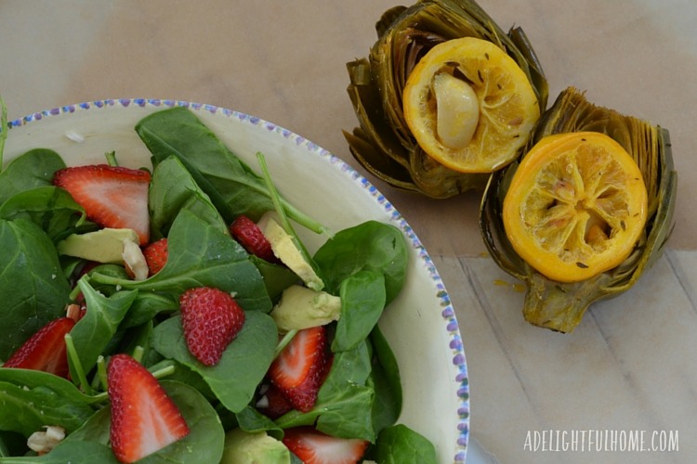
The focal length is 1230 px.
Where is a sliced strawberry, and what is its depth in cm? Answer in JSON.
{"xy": [110, 195], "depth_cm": 44.5}
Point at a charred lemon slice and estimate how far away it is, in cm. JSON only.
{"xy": [575, 206], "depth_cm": 46.8}
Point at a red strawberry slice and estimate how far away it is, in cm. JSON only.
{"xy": [139, 411], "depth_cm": 40.0}
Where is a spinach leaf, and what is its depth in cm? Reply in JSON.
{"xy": [210, 164], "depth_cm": 45.1}
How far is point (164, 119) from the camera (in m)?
0.446
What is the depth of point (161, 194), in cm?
44.3
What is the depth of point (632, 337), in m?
0.491
